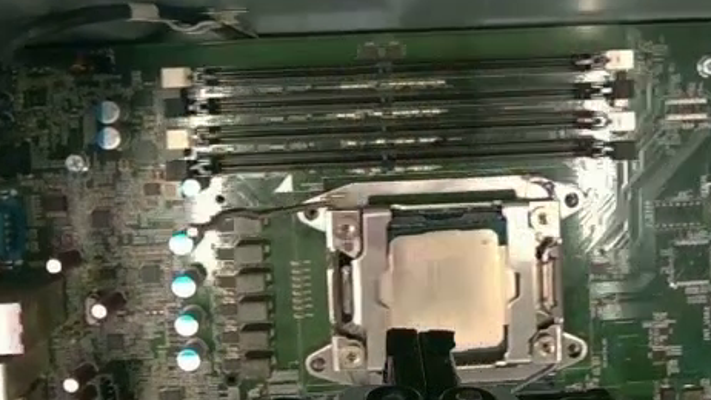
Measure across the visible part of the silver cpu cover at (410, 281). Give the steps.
Real span ~ 8.2 cm
Endpoints: (328, 283), (559, 278)
Span in pixels = sqrt((559 - 328)**2 + (283 - 278)**2) = 231 px
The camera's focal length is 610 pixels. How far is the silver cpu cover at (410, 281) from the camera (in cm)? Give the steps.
Distance from the camera = focal length * real span / span in pixels = 610 * 8.2 / 231 = 21.7 cm
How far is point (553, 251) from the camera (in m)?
0.217
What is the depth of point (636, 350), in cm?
22.6
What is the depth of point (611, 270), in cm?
22.4
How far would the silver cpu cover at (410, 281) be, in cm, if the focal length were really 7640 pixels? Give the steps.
Distance from the camera = focal length * real span / span in pixels = 7640 * 8.2 / 231 = 271.2 cm
